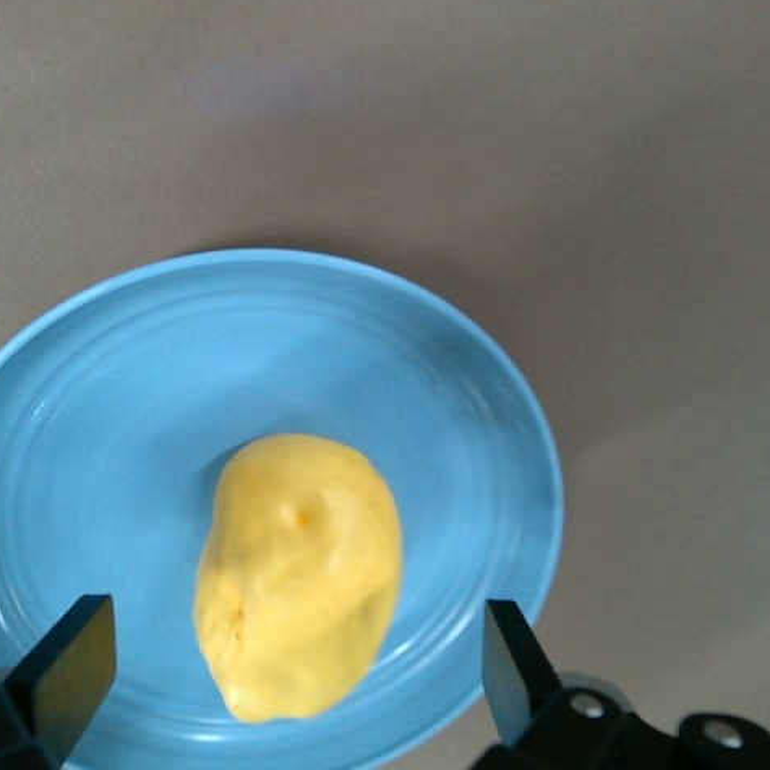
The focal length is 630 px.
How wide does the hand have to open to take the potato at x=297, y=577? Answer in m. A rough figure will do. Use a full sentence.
For the potato at x=297, y=577, the width is 0.06 m.

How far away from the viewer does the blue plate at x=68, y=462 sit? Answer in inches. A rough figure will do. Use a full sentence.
The depth of the blue plate at x=68, y=462 is 8 in.

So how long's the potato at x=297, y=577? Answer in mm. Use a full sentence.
At full length, the potato at x=297, y=577 measures close to 87 mm.

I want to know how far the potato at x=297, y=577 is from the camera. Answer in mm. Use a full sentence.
From the lens, the potato at x=297, y=577 is about 177 mm away.

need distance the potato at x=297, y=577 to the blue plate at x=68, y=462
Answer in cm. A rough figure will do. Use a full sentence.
The Euclidean distance from the potato at x=297, y=577 to the blue plate at x=68, y=462 measures 8 cm.

